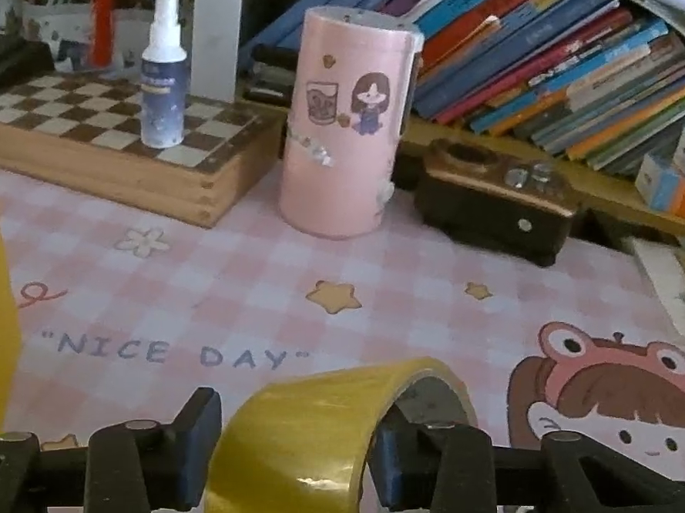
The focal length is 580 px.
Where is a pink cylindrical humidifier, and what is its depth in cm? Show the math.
Location: (348, 122)
Opposite edges: (289, 114), (401, 133)
Apparent size = sqrt((401 - 289)^2 + (133 - 114)^2) = 114 px
True size: about 8.1 cm
Depth = focal length * true size / apparent size = 580 * 8.1 / 114 = 41.2 cm
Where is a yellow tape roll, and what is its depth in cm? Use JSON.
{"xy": [306, 461], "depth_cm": 11.1}
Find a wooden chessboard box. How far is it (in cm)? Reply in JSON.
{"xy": [105, 138], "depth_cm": 43.3}
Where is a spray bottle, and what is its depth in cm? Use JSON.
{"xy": [163, 76], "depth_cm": 39.2}
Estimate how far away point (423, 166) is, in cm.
44.8
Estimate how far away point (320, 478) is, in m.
0.108
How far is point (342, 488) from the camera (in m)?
0.105
